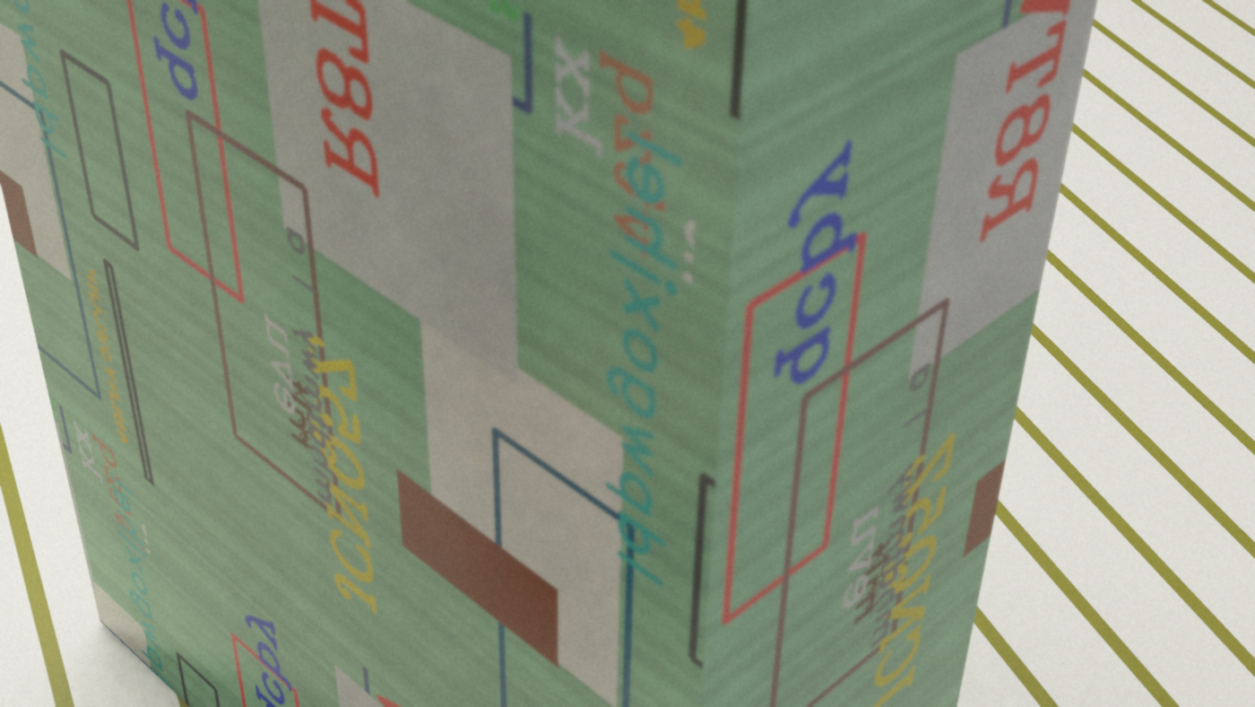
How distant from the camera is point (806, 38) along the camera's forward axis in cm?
16.1

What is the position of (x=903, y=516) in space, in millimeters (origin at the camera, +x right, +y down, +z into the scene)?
(34, 20, 223)

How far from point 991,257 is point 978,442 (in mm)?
31

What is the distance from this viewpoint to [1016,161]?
7.94 inches

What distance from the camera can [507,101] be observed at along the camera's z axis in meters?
0.183

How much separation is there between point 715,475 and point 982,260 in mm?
45

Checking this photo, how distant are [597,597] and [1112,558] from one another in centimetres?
19.3

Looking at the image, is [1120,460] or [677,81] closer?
[677,81]

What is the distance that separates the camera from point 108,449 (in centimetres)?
30.9

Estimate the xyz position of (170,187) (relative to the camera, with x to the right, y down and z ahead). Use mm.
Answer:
(-62, -23, 247)

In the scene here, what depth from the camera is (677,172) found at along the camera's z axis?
168mm

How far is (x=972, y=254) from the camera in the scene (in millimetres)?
204

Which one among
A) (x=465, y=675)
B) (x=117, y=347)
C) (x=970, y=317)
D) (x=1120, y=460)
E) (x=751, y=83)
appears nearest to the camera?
(x=751, y=83)

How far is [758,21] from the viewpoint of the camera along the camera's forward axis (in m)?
0.154

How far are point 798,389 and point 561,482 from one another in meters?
0.033

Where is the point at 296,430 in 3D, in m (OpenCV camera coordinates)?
(-0.046, 0.011, 0.252)

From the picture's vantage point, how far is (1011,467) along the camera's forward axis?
1.300 feet

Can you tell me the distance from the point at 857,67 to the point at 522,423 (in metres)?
0.062

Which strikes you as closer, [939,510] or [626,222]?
[626,222]

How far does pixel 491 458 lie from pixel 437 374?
0.039ft

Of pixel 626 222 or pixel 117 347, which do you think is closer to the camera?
pixel 626 222

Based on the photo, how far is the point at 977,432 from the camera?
228 millimetres

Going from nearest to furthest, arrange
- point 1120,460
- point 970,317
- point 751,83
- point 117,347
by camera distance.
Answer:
point 751,83, point 970,317, point 117,347, point 1120,460
